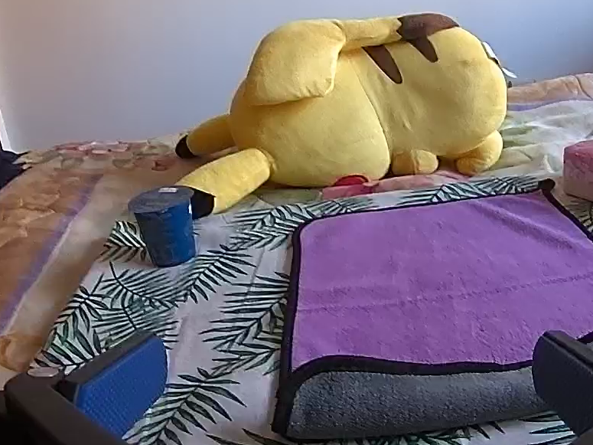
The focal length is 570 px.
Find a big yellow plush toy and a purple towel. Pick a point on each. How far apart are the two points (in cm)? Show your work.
Big yellow plush toy: at (333, 100), depth ≈ 73.3 cm
Purple towel: at (418, 311), depth ≈ 44.4 cm
Offset in the image plane ≈ 23.3 cm
Depth offset = 73.3 - 44.4 = 28.9 cm
Straight-line distance = √(offset in the image plane² + depth offset²) = √(23.3² + 28.9²) = 37.1 cm
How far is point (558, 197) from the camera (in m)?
0.626
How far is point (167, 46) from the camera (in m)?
1.708
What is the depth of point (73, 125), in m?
1.783
